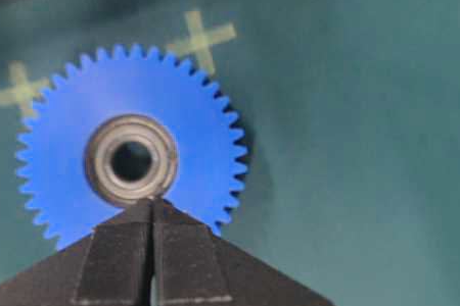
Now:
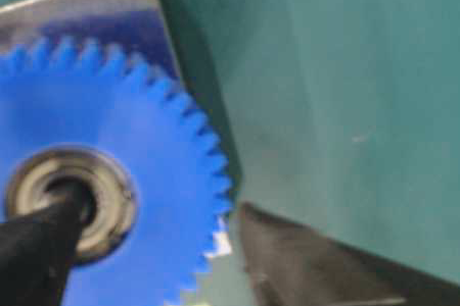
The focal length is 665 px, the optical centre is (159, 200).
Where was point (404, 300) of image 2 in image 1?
on the gripper
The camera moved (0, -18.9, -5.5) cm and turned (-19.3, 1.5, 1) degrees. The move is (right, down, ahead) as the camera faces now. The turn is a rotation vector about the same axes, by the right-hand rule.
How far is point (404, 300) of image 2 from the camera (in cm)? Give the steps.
In image 1: it moves with the camera, so can't triangulate
Depth ≈ 9.2 cm
